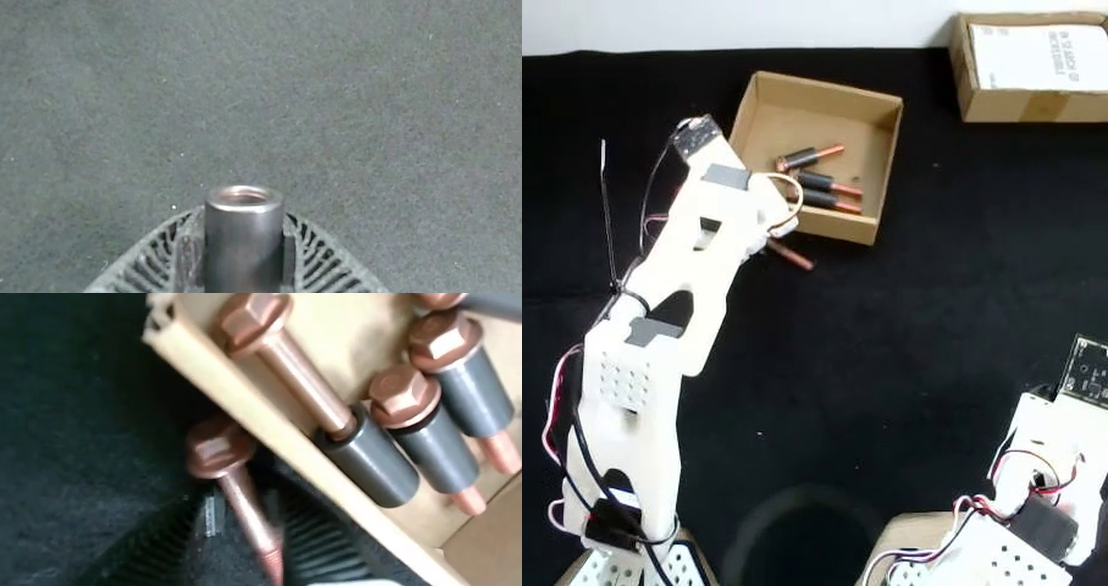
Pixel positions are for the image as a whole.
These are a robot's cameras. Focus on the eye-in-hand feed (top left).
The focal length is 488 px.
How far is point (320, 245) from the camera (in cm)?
11.8
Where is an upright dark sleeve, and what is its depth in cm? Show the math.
Position in the image: (242, 281)
Edge pixels: (204, 268), (281, 268)
Size in the image = 281 - 204 = 77 px
Actual size ≈ 1.9 cm
Distance from the camera = focal length * actual size / size in the image = 488 * 1.9 / 77 = 12.0 cm
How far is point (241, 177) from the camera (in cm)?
18.3
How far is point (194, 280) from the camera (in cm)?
11.9
